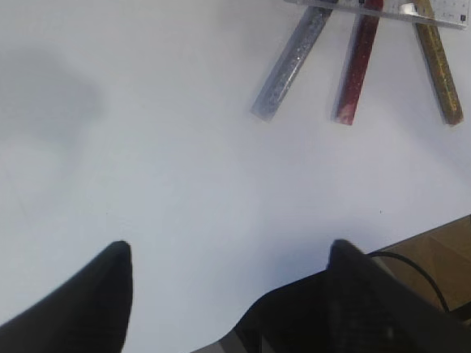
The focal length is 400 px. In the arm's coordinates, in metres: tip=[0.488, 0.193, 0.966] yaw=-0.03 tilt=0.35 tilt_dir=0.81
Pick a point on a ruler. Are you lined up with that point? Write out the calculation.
Ruler: pixel (449, 9)
Spot straight below the gripper: (166, 176)
Offset right in the picture: about 0.244 m
Offset up in the picture: about 0.142 m
Picture right, in the arm's axes = (cos(yaw), sin(yaw)) = (cos(-0.03), sin(-0.03)) = (1.000, -0.030)
Picture up, in the arm's axes = (-sin(yaw), cos(yaw)) = (0.030, 1.000)
Move = offset right * picture right + offset up * picture up = 0.244 * (1.000, -0.030) + 0.142 * (0.030, 1.000) = (0.248, 0.135) m
New position = tip + move = (0.488, 0.193) + (0.248, 0.135) = (0.736, 0.328) m
Distance to move = sqrt(0.248^2 + 0.135^2) = 0.282 m
Lined up (within 0.02 m)? 0.282 >= 0.02, so no
